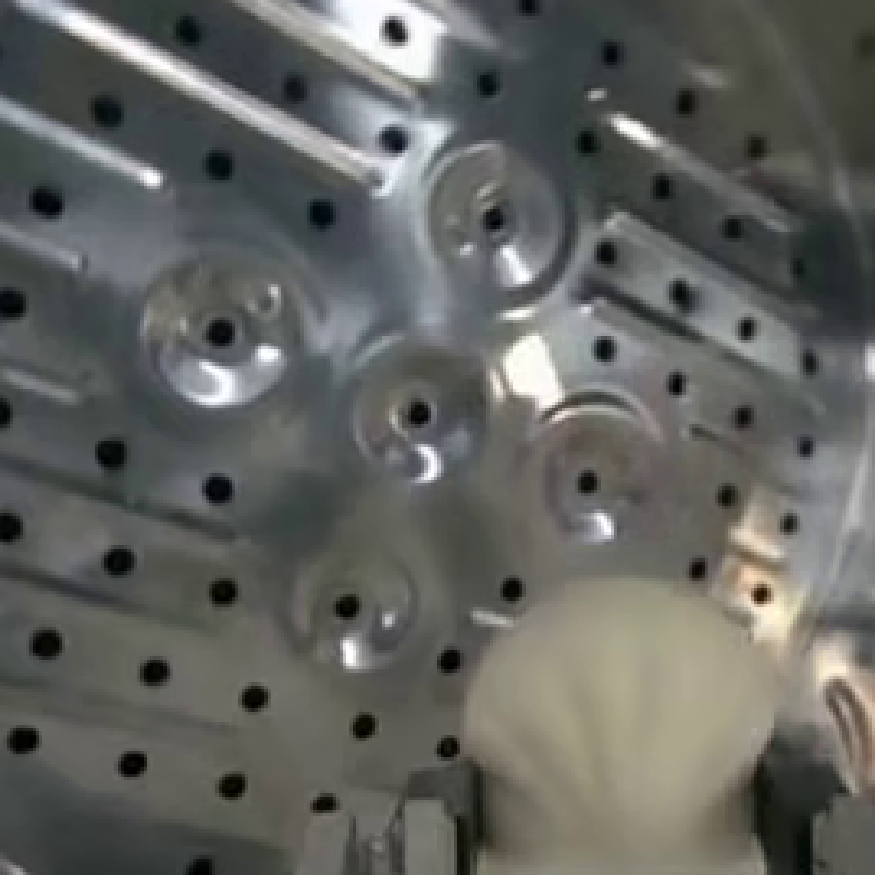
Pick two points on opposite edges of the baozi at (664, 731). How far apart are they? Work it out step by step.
Physical size ≈ 6.4 cm
Edge pixels: (465, 731), (775, 731)
Size in the image = 775 - 465 = 310 px
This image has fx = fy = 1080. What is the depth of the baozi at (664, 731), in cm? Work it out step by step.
Depth = focal length × physical size / size in the image = 1080 × 6.4 / 310 = 22.3 cm
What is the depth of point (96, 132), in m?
0.228
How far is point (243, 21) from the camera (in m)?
0.237
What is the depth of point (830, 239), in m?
0.309
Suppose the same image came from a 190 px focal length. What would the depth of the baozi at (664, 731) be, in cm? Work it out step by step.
Depth = focal length × physical size / size in the image = 190 × 6.4 / 310 = 3.9 cm
